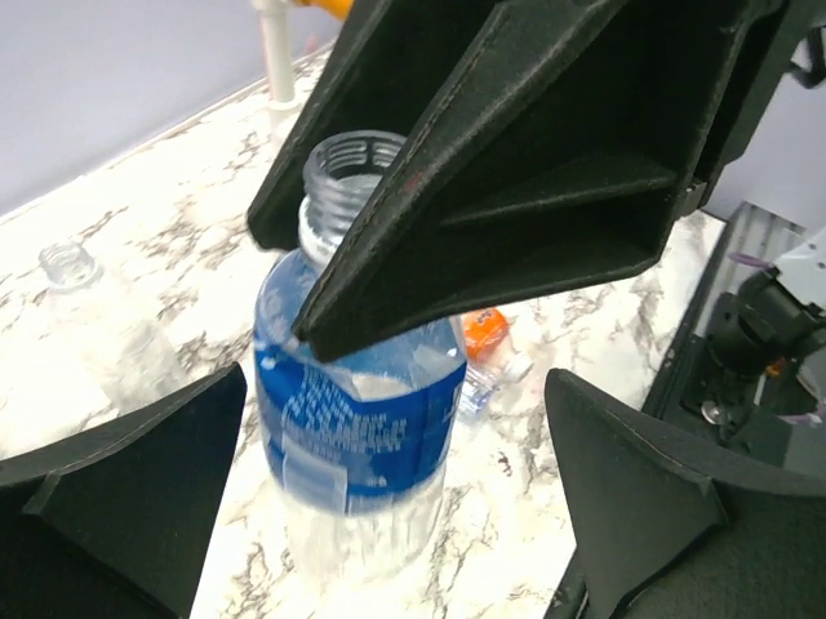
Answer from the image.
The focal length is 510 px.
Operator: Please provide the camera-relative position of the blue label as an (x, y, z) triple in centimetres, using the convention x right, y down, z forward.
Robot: (-2.0, 3.8, 13.9)
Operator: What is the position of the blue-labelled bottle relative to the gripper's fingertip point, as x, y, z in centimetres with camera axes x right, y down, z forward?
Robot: (-0.9, 1.0, -1.9)
